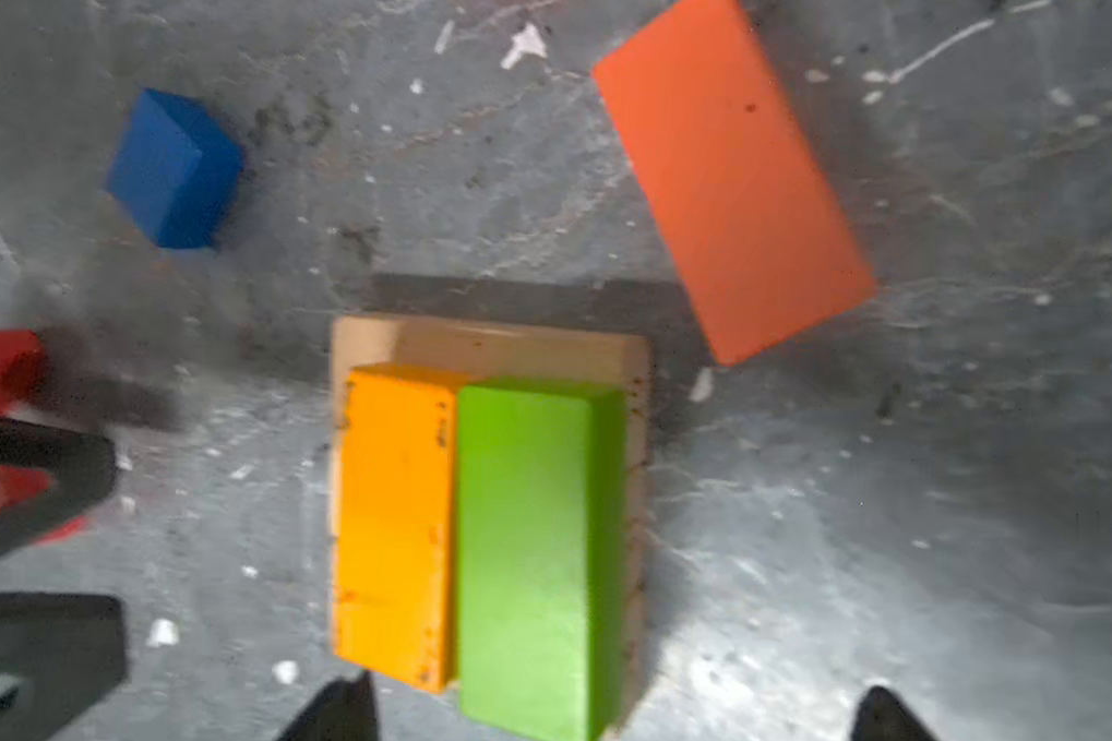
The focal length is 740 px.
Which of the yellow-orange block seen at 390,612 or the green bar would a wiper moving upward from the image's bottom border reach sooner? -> the yellow-orange block
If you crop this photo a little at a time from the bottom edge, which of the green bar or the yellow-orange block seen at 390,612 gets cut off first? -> the yellow-orange block
